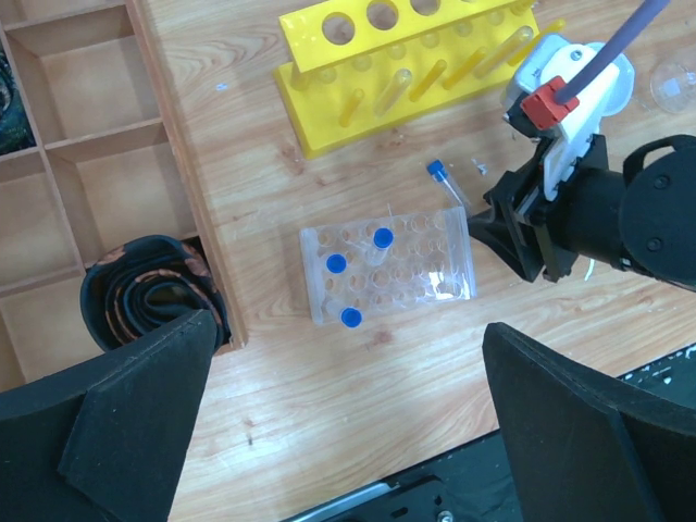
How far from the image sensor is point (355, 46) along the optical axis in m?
0.308

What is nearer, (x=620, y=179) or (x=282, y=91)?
(x=620, y=179)

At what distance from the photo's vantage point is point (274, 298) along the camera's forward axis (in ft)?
1.275

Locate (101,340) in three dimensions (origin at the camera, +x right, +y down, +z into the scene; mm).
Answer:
(-156, 51, 296)

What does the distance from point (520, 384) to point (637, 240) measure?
127 mm

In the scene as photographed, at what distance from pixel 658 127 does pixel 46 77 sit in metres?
0.536

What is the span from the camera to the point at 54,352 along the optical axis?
0.359 m

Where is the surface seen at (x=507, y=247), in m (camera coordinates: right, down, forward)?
(0.124, -0.010, 0.364)

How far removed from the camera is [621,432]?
7.3 cm

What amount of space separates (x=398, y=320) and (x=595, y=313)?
0.620 feet

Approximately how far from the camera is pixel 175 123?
0.347 m

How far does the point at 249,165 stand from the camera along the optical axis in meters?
0.386

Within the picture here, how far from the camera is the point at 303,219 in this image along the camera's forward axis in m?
0.393

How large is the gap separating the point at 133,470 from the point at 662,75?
1.756ft

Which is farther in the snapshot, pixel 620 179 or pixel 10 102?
pixel 10 102

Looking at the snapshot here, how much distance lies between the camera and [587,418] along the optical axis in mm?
83

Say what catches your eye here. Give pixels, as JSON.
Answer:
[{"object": "yellow rack", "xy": [389, 65]}, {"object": "clear plastic rack", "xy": [412, 266]}, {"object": "wooden divider tray", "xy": [173, 163]}]
